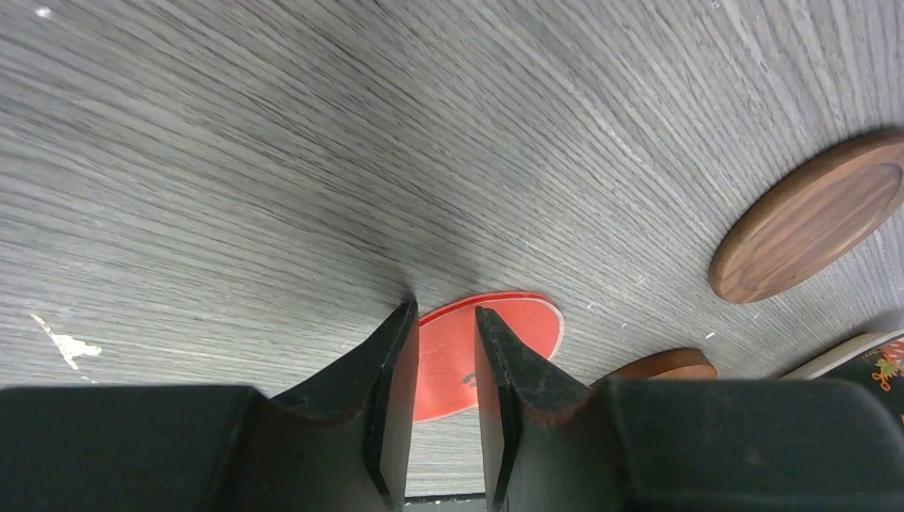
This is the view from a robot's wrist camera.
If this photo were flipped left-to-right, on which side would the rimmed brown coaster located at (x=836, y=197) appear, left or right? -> Left.
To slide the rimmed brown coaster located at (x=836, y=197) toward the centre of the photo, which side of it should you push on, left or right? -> Right.
